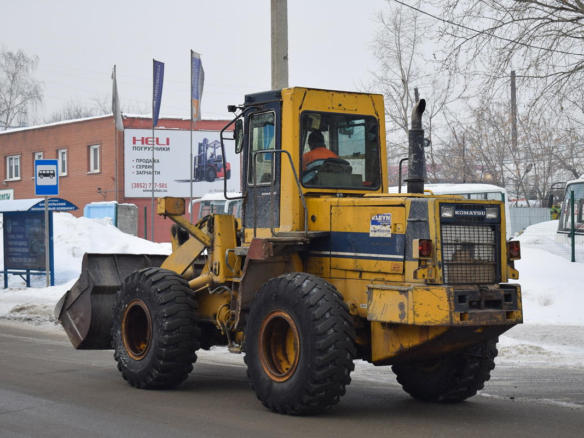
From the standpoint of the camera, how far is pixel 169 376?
789cm

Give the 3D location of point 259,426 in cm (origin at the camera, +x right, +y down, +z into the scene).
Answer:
(-28, 178, 632)

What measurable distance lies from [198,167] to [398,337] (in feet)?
113

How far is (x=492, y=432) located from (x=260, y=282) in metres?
2.74

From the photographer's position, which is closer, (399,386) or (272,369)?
(272,369)

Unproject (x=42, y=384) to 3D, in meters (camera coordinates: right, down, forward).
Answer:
(-2.78, 1.84, 8.21)

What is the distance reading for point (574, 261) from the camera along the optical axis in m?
19.3

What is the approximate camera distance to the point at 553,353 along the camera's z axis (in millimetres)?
10858

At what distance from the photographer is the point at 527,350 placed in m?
11.0

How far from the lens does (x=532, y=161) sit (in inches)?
1429

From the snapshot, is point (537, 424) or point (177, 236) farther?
point (177, 236)

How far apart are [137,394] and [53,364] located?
2.34 metres

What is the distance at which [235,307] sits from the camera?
7.77 meters

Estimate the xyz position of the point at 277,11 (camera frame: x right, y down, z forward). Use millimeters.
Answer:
(-270, -3947, 13955)

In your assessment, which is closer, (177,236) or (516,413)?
(516,413)

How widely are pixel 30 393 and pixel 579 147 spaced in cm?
3282

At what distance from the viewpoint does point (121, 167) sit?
127ft

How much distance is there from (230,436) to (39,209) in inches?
520

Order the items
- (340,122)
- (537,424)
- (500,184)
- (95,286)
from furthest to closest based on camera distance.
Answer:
(500,184), (95,286), (340,122), (537,424)

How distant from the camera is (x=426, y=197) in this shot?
22.0 ft

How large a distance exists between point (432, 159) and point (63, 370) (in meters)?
32.0

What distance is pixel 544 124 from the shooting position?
15.8 m

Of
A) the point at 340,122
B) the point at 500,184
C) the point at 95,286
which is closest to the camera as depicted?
the point at 340,122
